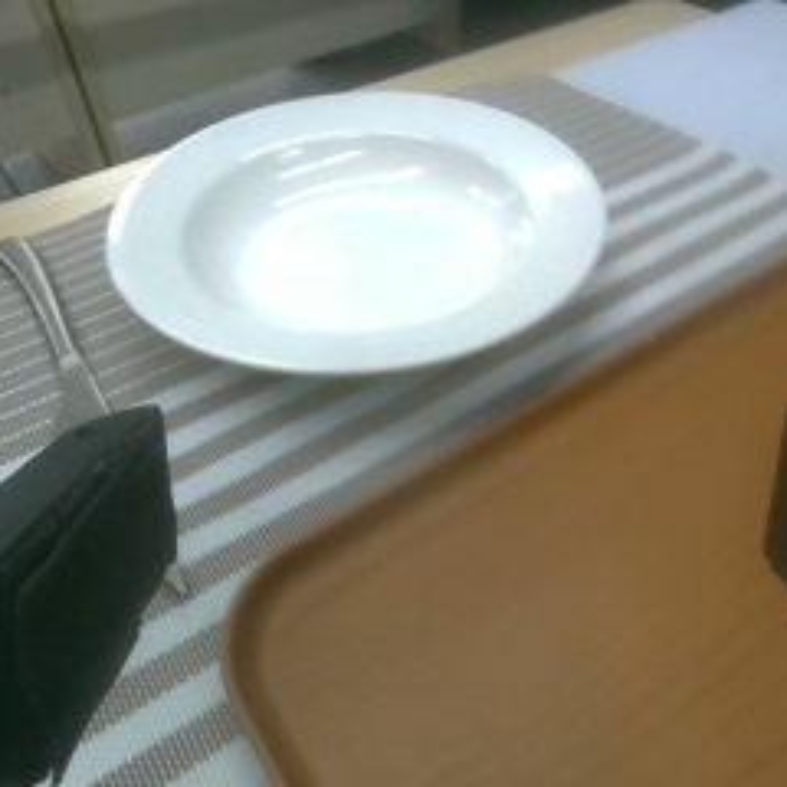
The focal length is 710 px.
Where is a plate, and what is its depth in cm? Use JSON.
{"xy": [359, 231], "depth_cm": 34.3}
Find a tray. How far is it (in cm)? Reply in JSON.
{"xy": [536, 627], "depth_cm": 20.6}
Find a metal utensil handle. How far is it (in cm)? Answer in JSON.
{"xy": [14, 254], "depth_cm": 34.0}
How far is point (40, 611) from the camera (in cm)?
6.3
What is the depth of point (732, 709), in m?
0.189
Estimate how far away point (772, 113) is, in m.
0.428
